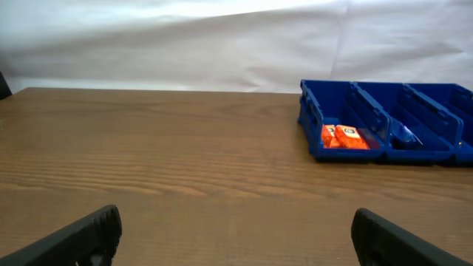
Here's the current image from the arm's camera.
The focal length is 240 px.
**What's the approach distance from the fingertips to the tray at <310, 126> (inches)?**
11.6 in

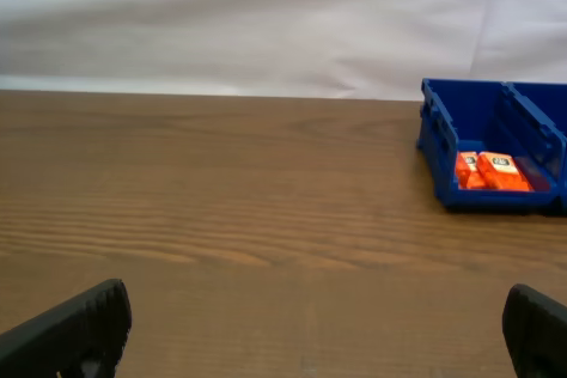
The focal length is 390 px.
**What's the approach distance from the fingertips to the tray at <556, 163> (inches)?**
10.0 in

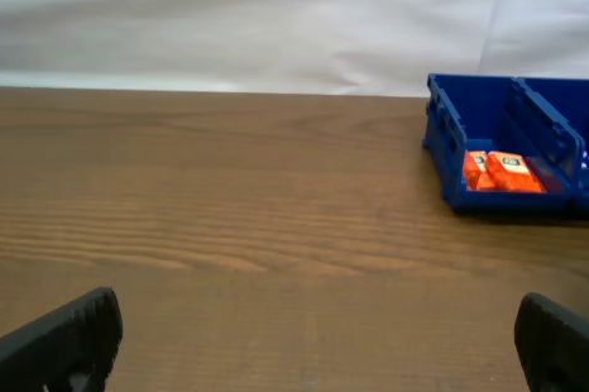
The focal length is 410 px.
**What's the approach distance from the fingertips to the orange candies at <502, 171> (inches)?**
11.0 in

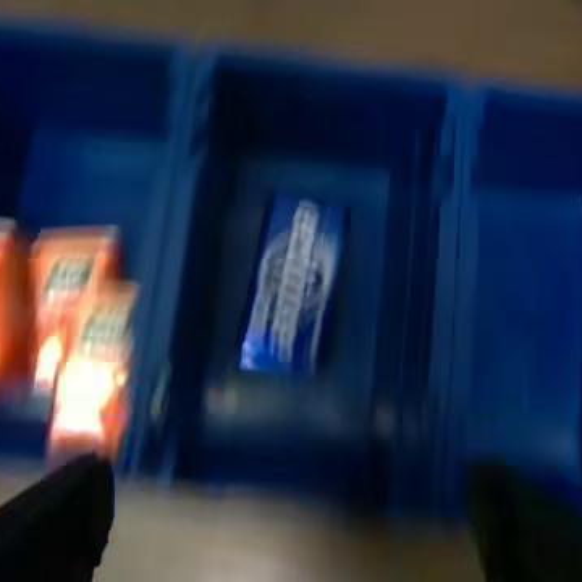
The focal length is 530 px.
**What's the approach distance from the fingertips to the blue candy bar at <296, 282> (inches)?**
5.4 in

